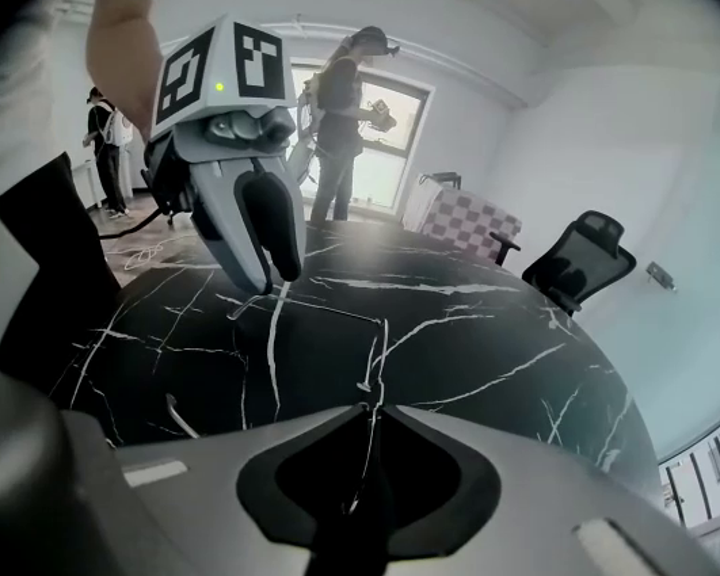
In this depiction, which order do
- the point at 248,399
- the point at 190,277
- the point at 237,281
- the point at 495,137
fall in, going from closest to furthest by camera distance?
the point at 248,399, the point at 237,281, the point at 190,277, the point at 495,137

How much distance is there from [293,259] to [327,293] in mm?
64

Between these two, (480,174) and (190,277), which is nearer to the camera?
(190,277)

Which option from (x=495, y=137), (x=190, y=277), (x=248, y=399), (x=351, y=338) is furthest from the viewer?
(x=495, y=137)

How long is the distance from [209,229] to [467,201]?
1323 millimetres

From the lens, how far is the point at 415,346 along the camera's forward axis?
0.624 feet

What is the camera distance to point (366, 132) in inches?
97.04

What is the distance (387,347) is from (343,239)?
0.23 metres

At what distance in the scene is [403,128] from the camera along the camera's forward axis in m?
2.41

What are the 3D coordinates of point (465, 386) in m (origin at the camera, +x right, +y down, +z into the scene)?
(0.096, 0.090, 0.159)

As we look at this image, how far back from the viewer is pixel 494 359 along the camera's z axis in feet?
0.63

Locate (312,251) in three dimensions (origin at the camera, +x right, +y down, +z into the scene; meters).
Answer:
(-0.071, -0.055, 0.301)

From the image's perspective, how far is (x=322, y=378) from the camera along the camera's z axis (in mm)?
147

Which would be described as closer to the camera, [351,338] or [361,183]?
[351,338]

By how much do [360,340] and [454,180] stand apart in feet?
5.53

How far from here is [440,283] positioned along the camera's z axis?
29.9 centimetres

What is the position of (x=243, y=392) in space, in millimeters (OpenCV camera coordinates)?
(-84, 72, 124)

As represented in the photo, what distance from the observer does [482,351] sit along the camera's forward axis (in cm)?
19.8

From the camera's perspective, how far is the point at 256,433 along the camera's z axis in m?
0.07

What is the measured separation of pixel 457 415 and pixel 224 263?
215 millimetres

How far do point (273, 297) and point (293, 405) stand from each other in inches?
4.65

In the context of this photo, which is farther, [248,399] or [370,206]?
[370,206]

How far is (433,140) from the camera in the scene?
2.24m
